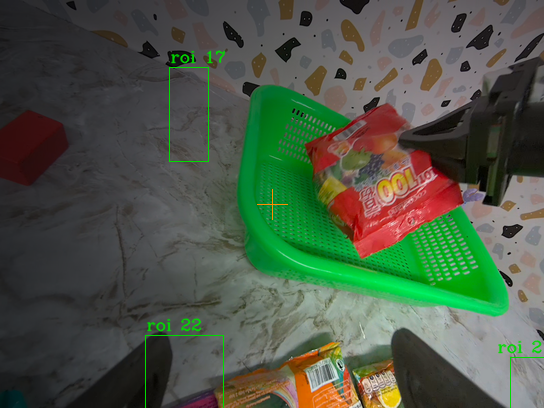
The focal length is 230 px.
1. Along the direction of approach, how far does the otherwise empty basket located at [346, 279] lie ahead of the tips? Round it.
Something like 8cm.
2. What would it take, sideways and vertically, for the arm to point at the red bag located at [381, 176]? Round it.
You'd go 11cm right and 1cm up.
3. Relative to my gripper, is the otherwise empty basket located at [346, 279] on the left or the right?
My answer: right.
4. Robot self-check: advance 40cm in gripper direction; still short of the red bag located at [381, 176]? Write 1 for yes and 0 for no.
0
